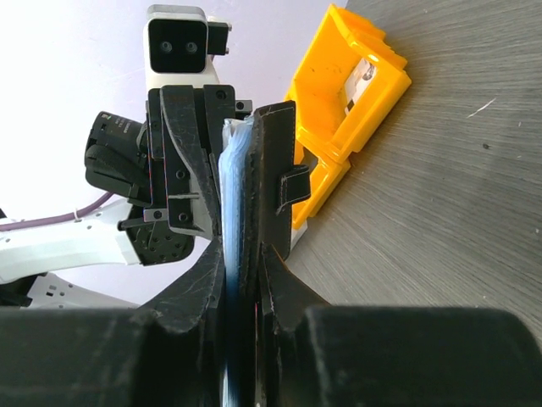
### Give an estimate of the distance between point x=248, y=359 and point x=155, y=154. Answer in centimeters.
18.6 centimetres

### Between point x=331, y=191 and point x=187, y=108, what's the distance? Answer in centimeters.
28.6 centimetres

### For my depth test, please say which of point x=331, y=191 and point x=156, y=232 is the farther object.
Point x=331, y=191

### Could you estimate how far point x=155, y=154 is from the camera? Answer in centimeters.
25.3 centimetres

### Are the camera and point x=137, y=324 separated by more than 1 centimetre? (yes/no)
Yes

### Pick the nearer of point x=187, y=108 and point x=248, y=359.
Point x=248, y=359

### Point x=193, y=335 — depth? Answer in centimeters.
5.4 centimetres

